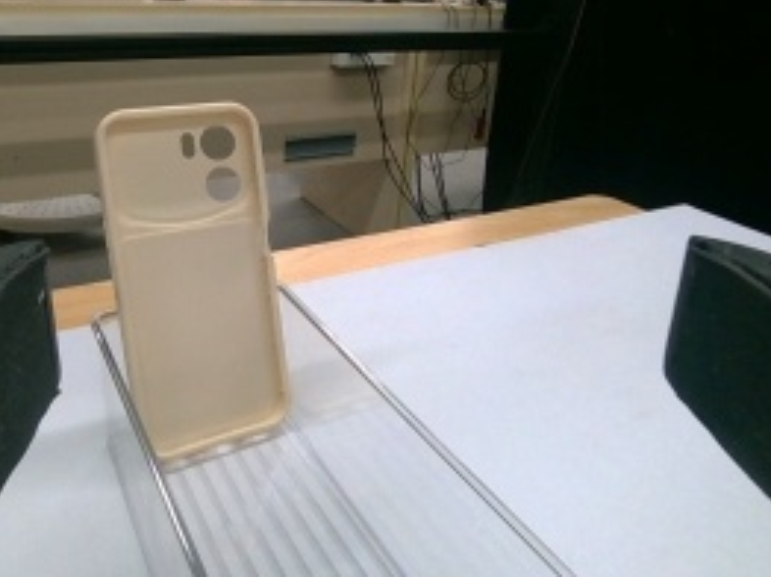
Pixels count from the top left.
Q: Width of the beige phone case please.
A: 0.080 m
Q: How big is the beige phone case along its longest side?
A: 0.171 m
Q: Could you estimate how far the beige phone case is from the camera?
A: 0.319 m
